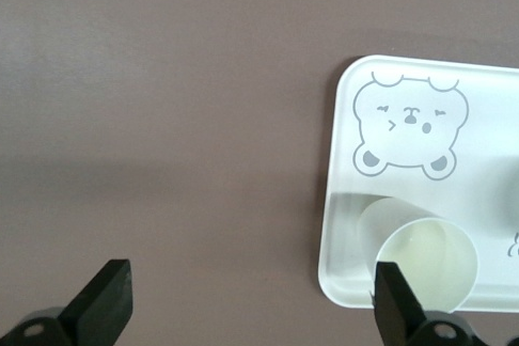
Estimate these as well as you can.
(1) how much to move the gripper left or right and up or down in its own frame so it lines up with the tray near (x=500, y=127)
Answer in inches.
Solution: Move 8.1 inches right and 1.7 inches up.
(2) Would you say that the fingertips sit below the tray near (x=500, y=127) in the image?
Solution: Yes.
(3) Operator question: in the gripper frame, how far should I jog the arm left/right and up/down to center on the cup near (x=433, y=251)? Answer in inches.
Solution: Move 5.6 inches right and 2.4 inches down.
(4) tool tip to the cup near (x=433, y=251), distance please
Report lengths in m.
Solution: About 0.240 meters.
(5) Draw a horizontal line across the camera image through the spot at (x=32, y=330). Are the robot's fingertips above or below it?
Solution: The robot's fingertips appear above the spot at (x=32, y=330) in the camera image.
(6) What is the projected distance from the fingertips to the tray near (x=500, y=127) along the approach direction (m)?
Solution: I'd say 0.207 meters.
